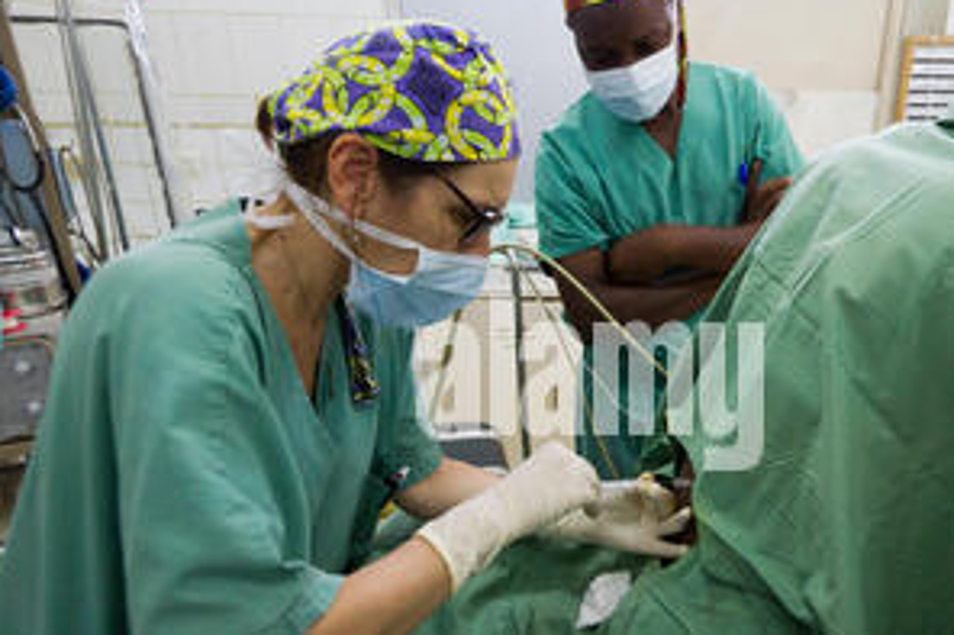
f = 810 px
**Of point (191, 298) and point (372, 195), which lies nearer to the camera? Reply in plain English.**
Point (191, 298) sits closer.

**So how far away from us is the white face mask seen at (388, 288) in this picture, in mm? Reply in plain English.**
Around 722 mm.

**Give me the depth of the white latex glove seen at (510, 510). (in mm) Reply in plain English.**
Roughly 739 mm from the viewpoint.

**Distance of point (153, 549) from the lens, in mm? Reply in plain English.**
Somewhere near 539 mm.

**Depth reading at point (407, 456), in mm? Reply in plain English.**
About 921 mm from the camera.

